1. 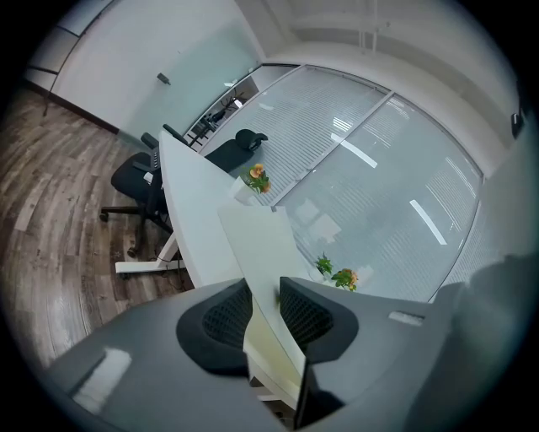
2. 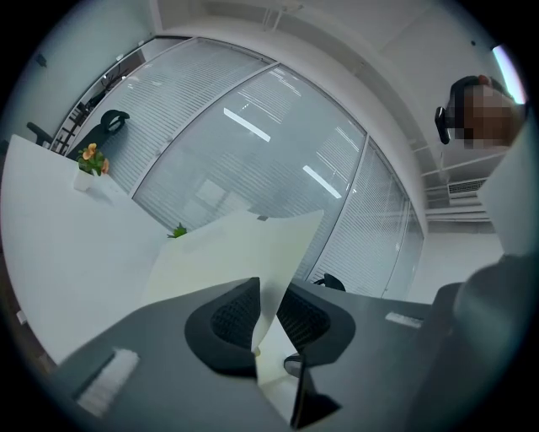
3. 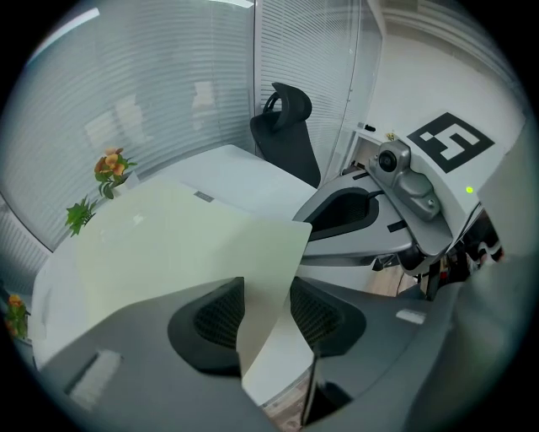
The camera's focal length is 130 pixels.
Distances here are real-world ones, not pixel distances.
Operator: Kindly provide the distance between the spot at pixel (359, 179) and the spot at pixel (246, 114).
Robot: approx. 22.0 inches
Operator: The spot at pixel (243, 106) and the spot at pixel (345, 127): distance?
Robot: approx. 42.8 inches
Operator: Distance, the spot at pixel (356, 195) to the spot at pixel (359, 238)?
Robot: approx. 1.7 inches
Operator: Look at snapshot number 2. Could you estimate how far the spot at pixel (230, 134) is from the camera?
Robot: approx. 24.0 inches
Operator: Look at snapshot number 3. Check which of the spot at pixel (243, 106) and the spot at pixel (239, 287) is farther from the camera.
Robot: the spot at pixel (243, 106)
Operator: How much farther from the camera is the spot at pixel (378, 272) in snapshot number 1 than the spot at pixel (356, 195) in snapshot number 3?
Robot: 15.5 inches
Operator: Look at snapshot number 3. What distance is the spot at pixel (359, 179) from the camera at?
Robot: approx. 4.1 inches
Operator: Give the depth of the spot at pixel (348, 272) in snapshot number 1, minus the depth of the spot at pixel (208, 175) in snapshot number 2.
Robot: -5.6 inches
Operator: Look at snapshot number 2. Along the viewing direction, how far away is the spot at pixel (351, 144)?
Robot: approx. 33.4 inches
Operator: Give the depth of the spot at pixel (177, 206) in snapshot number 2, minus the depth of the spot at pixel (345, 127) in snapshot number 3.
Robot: -17.3 inches
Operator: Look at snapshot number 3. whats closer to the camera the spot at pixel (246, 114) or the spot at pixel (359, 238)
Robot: the spot at pixel (359, 238)
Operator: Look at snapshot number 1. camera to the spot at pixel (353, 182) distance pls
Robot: approx. 24.4 inches
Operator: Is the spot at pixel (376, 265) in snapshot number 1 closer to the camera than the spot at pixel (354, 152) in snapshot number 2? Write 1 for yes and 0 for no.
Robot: 1
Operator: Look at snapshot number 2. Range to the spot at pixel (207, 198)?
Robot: approx. 22.6 inches
